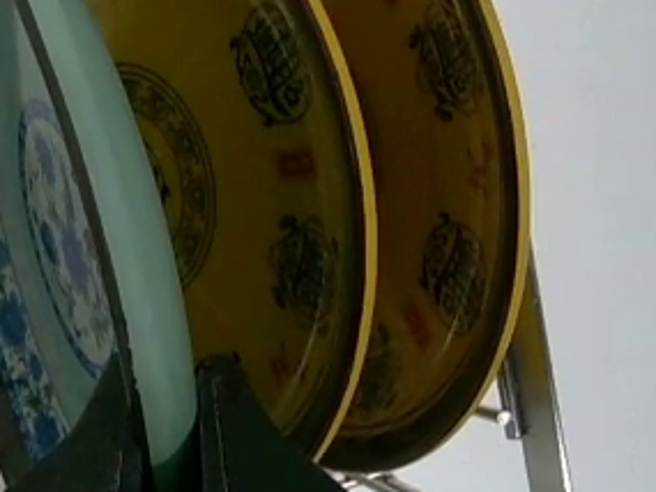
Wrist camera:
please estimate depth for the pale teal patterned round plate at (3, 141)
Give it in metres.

0.199 m

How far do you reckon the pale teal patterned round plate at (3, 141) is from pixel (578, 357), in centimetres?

25.8 cm

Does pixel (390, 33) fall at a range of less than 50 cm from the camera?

yes

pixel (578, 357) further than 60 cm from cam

no

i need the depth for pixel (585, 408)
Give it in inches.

15.0 in

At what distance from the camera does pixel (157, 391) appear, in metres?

0.110 m

